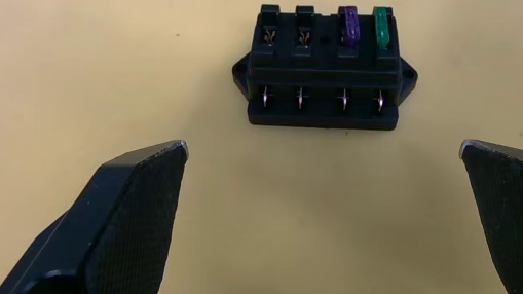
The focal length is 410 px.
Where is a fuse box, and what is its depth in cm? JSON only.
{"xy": [325, 68], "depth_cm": 16.1}
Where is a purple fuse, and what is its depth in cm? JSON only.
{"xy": [348, 28], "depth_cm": 16.1}
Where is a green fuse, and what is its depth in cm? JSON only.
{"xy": [379, 28], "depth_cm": 16.2}
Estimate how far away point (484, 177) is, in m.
0.094
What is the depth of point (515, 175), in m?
0.080
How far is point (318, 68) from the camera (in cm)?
16.1
